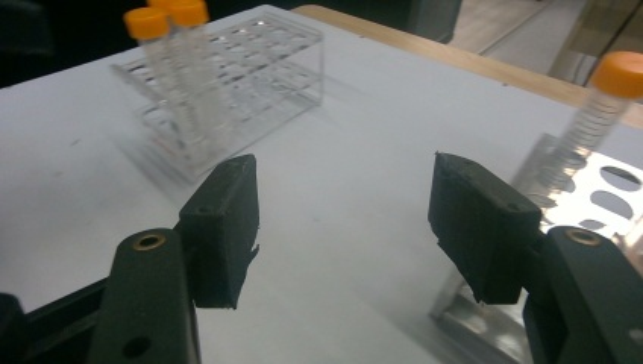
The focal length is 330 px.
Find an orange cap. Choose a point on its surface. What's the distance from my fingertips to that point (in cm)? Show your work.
Where the fingertips would meet: pixel (347, 201), depth ≈ 11.2 cm
Orange cap: pixel (617, 78), depth ≈ 13.3 cm
Ahead = object depth - fingertip depth = 13.3 - 11.2 = 2.1 cm
Right of the fingertips ≈ 11.2 cm
Down from the fingertips ≈ -4.9 cm
Total distance = sqrt(ahead^2 + right^2 + down^2) = sqrt(2.1^2 + 11.2^2 + (-4.9)^2) = 12.4 cm
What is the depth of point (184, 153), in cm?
23.9
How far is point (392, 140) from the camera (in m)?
0.299
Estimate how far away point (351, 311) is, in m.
0.191
